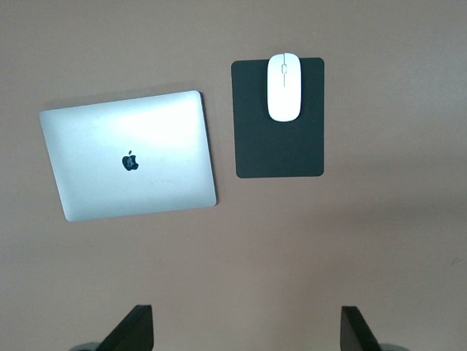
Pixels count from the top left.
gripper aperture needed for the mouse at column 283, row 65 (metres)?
0.057
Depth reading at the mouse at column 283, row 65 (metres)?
0.544
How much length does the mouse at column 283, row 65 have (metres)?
0.114
